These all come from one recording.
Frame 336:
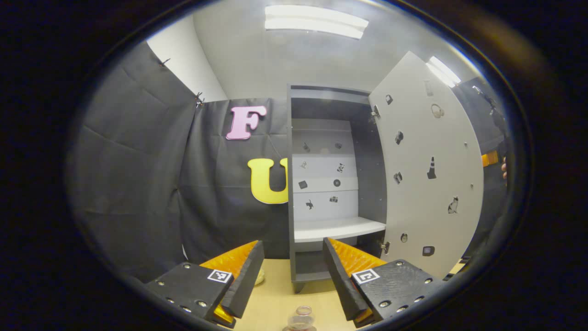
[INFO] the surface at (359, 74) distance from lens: 78.0 inches
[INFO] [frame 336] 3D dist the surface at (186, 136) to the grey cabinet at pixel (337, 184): 43.8 inches
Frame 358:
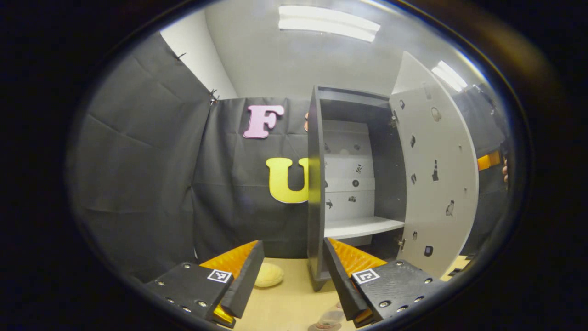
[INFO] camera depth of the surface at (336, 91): 22.5 inches
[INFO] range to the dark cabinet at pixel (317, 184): 19.3 inches
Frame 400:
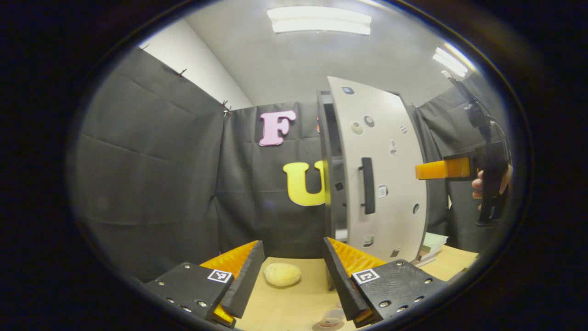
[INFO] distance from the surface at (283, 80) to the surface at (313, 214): 102.5 inches
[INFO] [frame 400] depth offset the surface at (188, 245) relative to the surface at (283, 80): -67.7 inches
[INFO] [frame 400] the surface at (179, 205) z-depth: 24.4 inches
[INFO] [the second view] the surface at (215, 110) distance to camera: 40.2 inches
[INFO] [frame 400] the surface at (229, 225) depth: 34.4 inches
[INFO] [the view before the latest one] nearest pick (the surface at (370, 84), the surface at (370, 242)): the surface at (370, 242)
